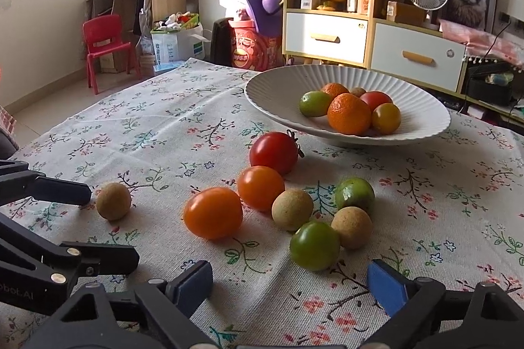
Prompt: Which side should I shove the green tomato at column 352, row 191 from, right or left, so it slides out of the frame across the closer side edge?
Response: left

Prompt: Going by the picture, should the green tomato at column 352, row 191 be shifted left or right to make it less off-centre?
Response: left

Prompt: Suppose the wrist-camera picture is spun 180 degrees. Of the green fruit at column 315, row 246 or the orange at column 348, row 113, which ends up closer to the image's top?
Response: the green fruit

